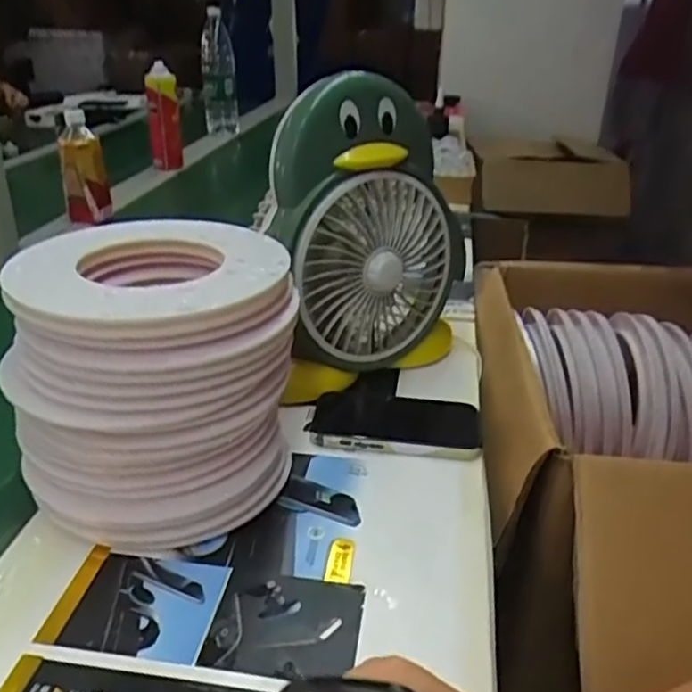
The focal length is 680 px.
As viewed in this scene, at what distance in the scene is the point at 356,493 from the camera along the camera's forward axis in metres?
0.551

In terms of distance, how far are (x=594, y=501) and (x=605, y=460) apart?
34 millimetres

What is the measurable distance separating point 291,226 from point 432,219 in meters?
0.167

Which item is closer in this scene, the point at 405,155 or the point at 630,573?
the point at 630,573

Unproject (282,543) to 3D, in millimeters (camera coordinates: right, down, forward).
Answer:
(-47, 144, 497)

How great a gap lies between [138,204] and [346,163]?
1.048 m

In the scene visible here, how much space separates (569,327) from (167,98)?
3.731 ft

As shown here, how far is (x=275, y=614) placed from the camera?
44.4 centimetres

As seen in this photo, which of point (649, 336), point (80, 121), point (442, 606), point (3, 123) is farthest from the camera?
point (3, 123)

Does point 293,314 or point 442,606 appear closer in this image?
point 442,606

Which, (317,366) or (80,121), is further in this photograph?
(80,121)

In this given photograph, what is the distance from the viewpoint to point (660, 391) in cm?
81.8

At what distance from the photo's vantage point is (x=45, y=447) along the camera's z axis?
1.531ft

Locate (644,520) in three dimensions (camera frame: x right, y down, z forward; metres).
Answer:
(0.225, 0.132, 0.514)

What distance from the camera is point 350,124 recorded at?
24.73 inches

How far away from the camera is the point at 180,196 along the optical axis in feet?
5.153

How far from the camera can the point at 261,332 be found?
0.455 m

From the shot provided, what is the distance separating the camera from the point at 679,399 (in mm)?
815

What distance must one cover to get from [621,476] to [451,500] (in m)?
0.132

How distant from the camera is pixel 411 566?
1.588 ft

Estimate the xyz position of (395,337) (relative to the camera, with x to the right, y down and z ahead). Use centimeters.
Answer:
(5.2, -0.9, 71.6)

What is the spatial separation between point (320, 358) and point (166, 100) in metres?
1.135

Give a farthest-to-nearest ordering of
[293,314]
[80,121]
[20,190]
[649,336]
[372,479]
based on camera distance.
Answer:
[20,190]
[80,121]
[649,336]
[372,479]
[293,314]
